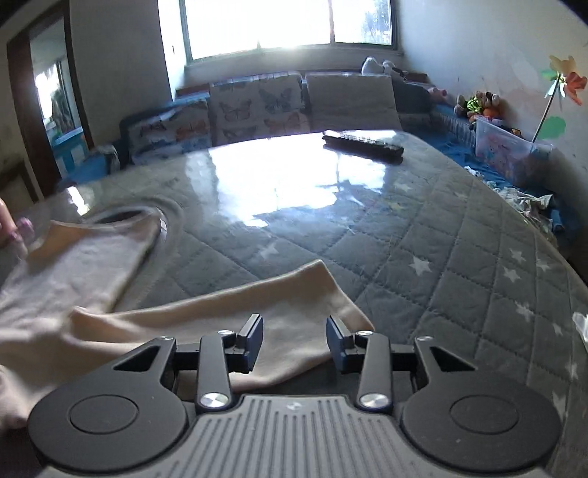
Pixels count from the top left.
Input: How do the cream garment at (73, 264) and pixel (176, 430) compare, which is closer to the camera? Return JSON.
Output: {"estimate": "pixel (176, 430)"}
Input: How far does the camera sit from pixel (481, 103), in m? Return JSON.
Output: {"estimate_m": 1.191}
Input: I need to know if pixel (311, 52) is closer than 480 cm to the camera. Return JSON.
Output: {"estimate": true}
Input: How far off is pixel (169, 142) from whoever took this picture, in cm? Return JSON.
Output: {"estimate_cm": 154.8}
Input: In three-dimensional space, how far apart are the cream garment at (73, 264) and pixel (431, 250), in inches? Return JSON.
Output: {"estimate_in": 17.1}
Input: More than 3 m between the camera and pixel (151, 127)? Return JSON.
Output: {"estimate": false}
